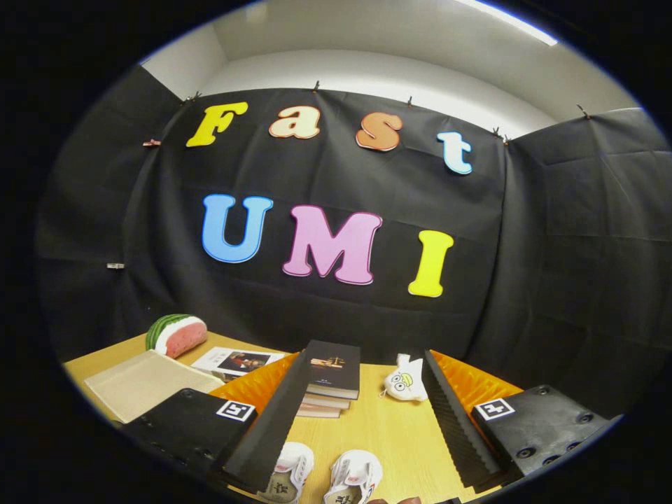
For this photo, is the booklet at (237, 362) or the wooden table at (384, 426) closer to the camera?
Of the wooden table at (384, 426) and the booklet at (237, 362), the one nearer the lens is the wooden table.
How far does the camera sit from the small white plush toy at (405, 382)? (Unit: centimeters)
In this image, the depth of the small white plush toy at (405, 382) is roughly 50.8 cm.
Give the depth of the spot at (515, 332) relative to the camera. (Unit: centimeters)
Relative to the camera, the spot at (515, 332) sits at a depth of 73.9 cm.
Let me know the depth of the spot at (350, 374). (Unit: centimeters)
Along the camera's viewing axis, the spot at (350, 374) is 47.1 cm out.
What is the distance between the camera and the spot at (515, 128)? (Unit: centimeters)
Measured from the camera, the spot at (515, 128) is 99.4 cm away.
Along the viewing direction, how far away is the spot at (437, 335)? (Unit: centimeters)
The range from the camera to the spot at (437, 335) is 90.7 cm.
